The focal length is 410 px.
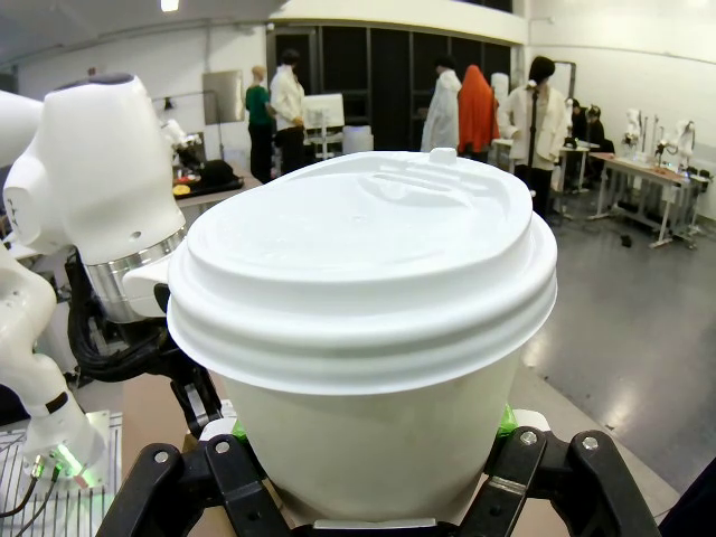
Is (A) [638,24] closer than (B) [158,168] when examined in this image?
No

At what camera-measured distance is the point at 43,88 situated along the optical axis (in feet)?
13.653

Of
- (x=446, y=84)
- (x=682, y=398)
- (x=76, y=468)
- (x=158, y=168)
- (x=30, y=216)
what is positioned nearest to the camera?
(x=30, y=216)

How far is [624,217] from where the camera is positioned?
4.541 meters

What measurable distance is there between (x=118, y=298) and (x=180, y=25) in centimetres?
632.1

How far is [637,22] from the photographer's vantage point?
4.313m

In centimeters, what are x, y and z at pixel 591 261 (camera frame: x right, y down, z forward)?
(218.2, -15.0, 339.8)

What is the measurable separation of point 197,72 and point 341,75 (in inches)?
90.54

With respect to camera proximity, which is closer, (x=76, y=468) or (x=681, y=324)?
(x=76, y=468)

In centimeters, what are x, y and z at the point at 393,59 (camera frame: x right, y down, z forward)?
(59.7, -369.8, 626.6)

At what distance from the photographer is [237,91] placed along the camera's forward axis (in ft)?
18.389

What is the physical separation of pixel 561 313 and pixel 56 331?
10.931 ft

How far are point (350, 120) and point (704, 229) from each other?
5.788m

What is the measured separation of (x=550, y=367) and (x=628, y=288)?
1.461 m

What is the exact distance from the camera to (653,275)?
3.092 metres

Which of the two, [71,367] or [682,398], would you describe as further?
[71,367]

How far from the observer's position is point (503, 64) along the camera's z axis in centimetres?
696.3

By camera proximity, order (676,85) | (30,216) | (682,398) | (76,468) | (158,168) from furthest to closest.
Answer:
(676,85) → (682,398) → (76,468) → (158,168) → (30,216)

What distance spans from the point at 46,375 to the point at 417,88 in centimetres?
716.5

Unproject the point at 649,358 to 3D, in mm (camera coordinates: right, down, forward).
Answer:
(1861, 519, 2106)

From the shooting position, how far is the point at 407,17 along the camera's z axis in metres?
5.762

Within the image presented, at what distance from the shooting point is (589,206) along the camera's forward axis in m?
4.880

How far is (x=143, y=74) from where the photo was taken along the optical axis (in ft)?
15.989
